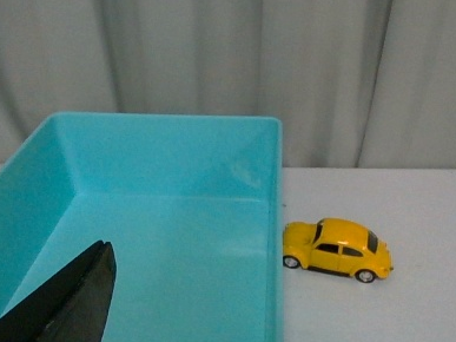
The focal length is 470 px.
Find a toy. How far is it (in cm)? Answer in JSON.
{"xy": [334, 245], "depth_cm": 42.0}
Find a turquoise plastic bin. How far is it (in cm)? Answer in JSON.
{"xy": [179, 191], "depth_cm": 52.5}
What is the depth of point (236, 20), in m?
0.490
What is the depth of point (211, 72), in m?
0.520
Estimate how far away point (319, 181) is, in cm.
56.8
